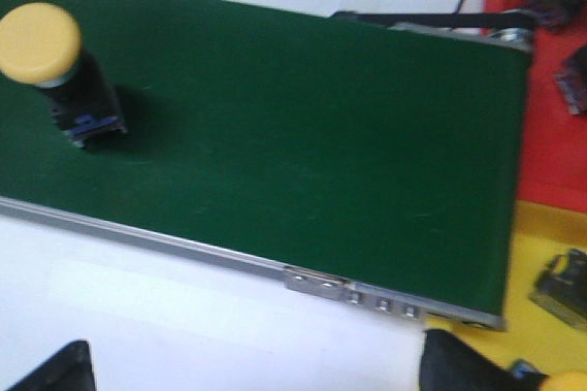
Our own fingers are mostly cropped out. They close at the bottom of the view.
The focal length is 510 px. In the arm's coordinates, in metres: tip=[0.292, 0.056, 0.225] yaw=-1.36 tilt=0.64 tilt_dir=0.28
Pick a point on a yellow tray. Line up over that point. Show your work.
Yellow tray: pixel (520, 341)
Going straight down, the gripper lands at: (284, 380)
Gap right in the picture ≈ 0.145 m
Gap up in the picture ≈ 0.020 m
Picture right, in the arm's axes = (cos(yaw), sin(yaw)) = (cos(-1.36), sin(-1.36)) = (0.209, -0.978)
Picture up, in the arm's axes = (-sin(yaw), cos(yaw)) = (0.978, 0.209)
Move = gap right × picture right + gap up × picture up = 0.145 × (0.209, -0.978) + 0.020 × (0.978, 0.209) = (0.050, -0.138) m
Goal = tip + move = (0.292, 0.056) + (0.050, -0.138) = (0.342, -0.082) m
Distance to move = √(0.050² + (-0.138)²) = 0.147 m
Lined up to begin with (within 0.02 m)? 0.147 ≥ 0.02, so no
